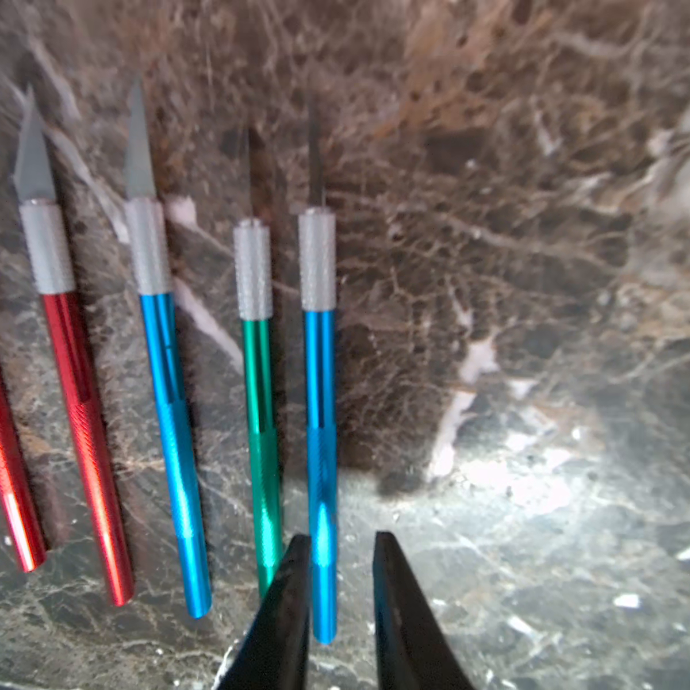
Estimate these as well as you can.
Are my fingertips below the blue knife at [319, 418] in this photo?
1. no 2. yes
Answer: 2
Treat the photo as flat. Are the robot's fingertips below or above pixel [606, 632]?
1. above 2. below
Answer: 1
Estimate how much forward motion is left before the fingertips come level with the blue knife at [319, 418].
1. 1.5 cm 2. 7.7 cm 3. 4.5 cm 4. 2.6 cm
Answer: 1
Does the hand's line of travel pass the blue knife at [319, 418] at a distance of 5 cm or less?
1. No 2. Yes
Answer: 2
